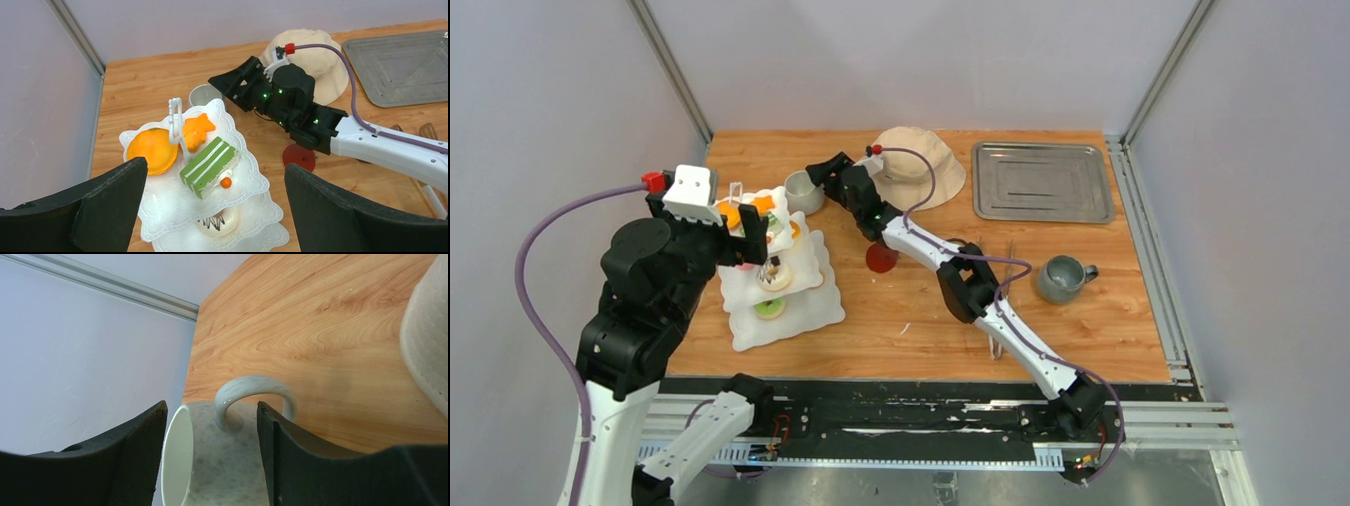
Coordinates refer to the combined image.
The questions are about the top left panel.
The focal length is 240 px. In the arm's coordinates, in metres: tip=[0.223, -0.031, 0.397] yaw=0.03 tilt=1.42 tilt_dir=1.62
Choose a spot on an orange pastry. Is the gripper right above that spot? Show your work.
Orange pastry: at (153, 151)
Going straight down, the gripper lands at: (228, 233)
Error right in the image ≈ -0.081 m
Error up in the image ≈ 0.064 m
Image right, in the arm's axes = (cos(yaw), sin(yaw)) = (cos(0.03), sin(0.03)) = (1.000, 0.030)
Image up, in the arm's axes = (-sin(yaw), cos(yaw)) = (-0.030, 1.000)
Move = error right × image right + error up × image up = -0.081 × (1.000, 0.030) + 0.064 × (-0.030, 1.000) = (-0.083, 0.062) m
Target = tip + move = (0.223, -0.031) + (-0.083, 0.062) = (0.140, 0.031) m
Distance to move = √((-0.083)² + 0.062²) = 0.104 m
Lined up (within 0.02 m)? 0.104 ≥ 0.02, so no
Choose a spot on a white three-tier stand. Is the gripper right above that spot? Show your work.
White three-tier stand: at (254, 179)
Going straight down, the gripper lands at: (228, 233)
Error right in the image ≈ 0.034 m
Error up in the image ≈ 0.040 m
Image right, in the arm's axes = (cos(yaw), sin(yaw)) = (cos(0.03), sin(0.03)) = (1.000, 0.030)
Image up, in the arm's axes = (-sin(yaw), cos(yaw)) = (-0.030, 1.000)
Move = error right × image right + error up × image up = 0.034 × (1.000, 0.030) + 0.040 × (-0.030, 1.000) = (0.033, 0.041) m
Target = tip + move = (0.223, -0.031) + (0.033, 0.041) = (0.256, 0.010) m
Distance to move = √(0.033² + 0.041²) = 0.053 m
Lined up (within 0.02 m)? 0.053 ≥ 0.02, so no
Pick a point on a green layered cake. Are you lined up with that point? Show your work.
Green layered cake: at (210, 165)
Going straight down, the gripper lands at: (228, 233)
Error right in the image ≈ -0.015 m
Error up in the image ≈ 0.046 m
Image right, in the arm's axes = (cos(yaw), sin(yaw)) = (cos(0.03), sin(0.03)) = (1.000, 0.030)
Image up, in the arm's axes = (-sin(yaw), cos(yaw)) = (-0.030, 1.000)
Move = error right × image right + error up × image up = -0.015 × (1.000, 0.030) + 0.046 × (-0.030, 1.000) = (-0.016, 0.046) m
Target = tip + move = (0.223, -0.031) + (-0.016, 0.046) = (0.207, 0.015) m
Distance to move = √((-0.016)² + 0.046²) = 0.049 m
Lined up (within 0.02 m)? 0.049 ≥ 0.02, so no
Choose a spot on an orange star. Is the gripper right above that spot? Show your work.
Orange star: at (197, 129)
Going straight down, the gripper lands at: (228, 233)
Error right in the image ≈ -0.034 m
Error up in the image ≈ 0.102 m
Image right, in the arm's axes = (cos(yaw), sin(yaw)) = (cos(0.03), sin(0.03)) = (1.000, 0.030)
Image up, in the arm's axes = (-sin(yaw), cos(yaw)) = (-0.030, 1.000)
Move = error right × image right + error up × image up = -0.034 × (1.000, 0.030) + 0.102 × (-0.030, 1.000) = (-0.037, 0.101) m
Target = tip + move = (0.223, -0.031) + (-0.037, 0.101) = (0.186, 0.070) m
Distance to move = √((-0.037)² + 0.101²) = 0.108 m
Lined up (within 0.02 m)? 0.108 ≥ 0.02, so no
